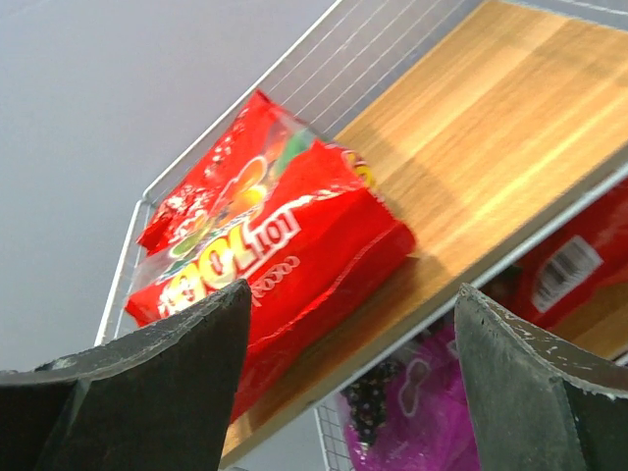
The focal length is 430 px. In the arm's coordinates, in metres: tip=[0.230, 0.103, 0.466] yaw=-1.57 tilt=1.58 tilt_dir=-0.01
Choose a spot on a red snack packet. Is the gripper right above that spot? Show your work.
Red snack packet: pixel (261, 236)
Where the gripper would land: (416, 338)
Gap right in the image ≈ -0.042 m
Gap up in the image ≈ 0.035 m
Image right, in the arm's axes = (cos(yaw), sin(yaw)) = (cos(-1.57), sin(-1.57)) = (0.001, -1.000)
Image up, in the arm's axes = (-sin(yaw), cos(yaw)) = (1.000, 0.001)
Move = gap right × image right + gap up × image up = -0.042 × (0.001, -1.000) + 0.035 × (1.000, 0.001) = (0.035, 0.042) m
Target = tip + move = (0.230, 0.103) + (0.035, 0.042) = (0.265, 0.145) m
Length of the move = √(0.035² + 0.042²) = 0.055 m
Lined up (within 0.02 m)? 0.055 ≥ 0.02, so no
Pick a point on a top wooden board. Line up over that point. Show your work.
Top wooden board: pixel (505, 129)
Where the gripper would land: (416, 338)
Gap right in the image ≈ 0.060 m
Gap up in the image ≈ 0.099 m
Image right, in the arm's axes = (cos(yaw), sin(yaw)) = (cos(-1.57), sin(-1.57)) = (0.001, -1.000)
Image up, in the arm's axes = (-sin(yaw), cos(yaw)) = (1.000, 0.001)
Move = gap right × image right + gap up × image up = 0.060 × (0.001, -1.000) + 0.099 × (1.000, 0.001) = (0.099, -0.060) m
Target = tip + move = (0.230, 0.103) + (0.099, -0.060) = (0.329, 0.043) m
Length of the move = √(0.099² + (-0.060)²) = 0.116 m
Lined up before moving (within 0.02 m)? 0.116 ≥ 0.02, so no
